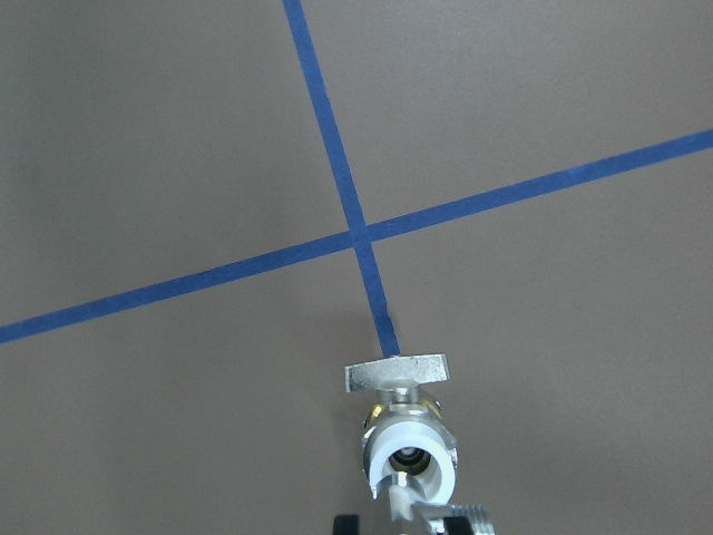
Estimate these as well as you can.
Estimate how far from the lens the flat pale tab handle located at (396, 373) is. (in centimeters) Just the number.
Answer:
23.8
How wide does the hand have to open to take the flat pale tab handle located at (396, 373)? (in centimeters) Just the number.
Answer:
1.2
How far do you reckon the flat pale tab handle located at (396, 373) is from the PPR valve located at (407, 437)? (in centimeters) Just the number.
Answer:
4.2
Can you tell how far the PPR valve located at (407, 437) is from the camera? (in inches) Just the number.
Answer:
7.9
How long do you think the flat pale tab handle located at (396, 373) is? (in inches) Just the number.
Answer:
1.9
